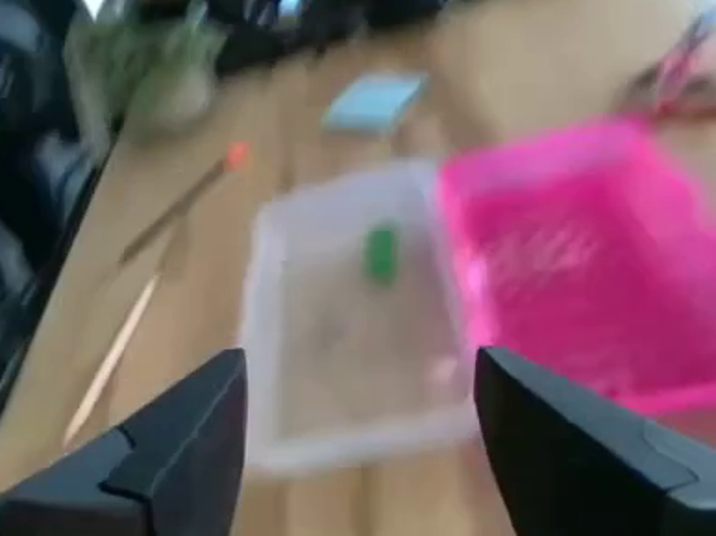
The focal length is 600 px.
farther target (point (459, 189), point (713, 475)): Point (459, 189).
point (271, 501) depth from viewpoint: 31.9 cm.
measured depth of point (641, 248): 37.4 cm.
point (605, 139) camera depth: 42.2 cm.
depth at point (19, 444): 39.2 cm.
